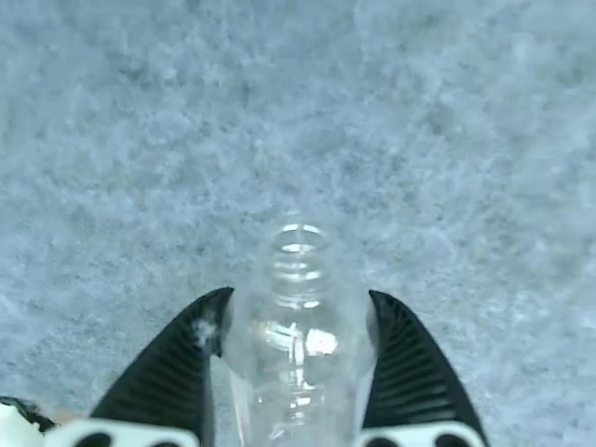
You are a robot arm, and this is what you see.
Relative to the camera, is the spot at pixel (254,236) nearer than the spot at pixel (407,123)? Answer yes or no.

no

Which has the larger depth value, the spot at pixel (458,109) or the spot at pixel (119,185)?

the spot at pixel (119,185)

How far does the spot at pixel (211,196) lie from the point of view of this shot in mm?

129 millimetres

Compute the norm of the vector from the spot at pixel (119,185) to the spot at pixel (458,109). Give it in mm.

102 millimetres

What's the camera's distance to the spot at pixel (146,22) in mm?

105 millimetres

Depth estimate for the spot at pixel (200,348), please. Give it in mm.

100 millimetres

Q: distance between the spot at pixel (254,236) and the spot at pixel (407,123) in mm?

58 millimetres

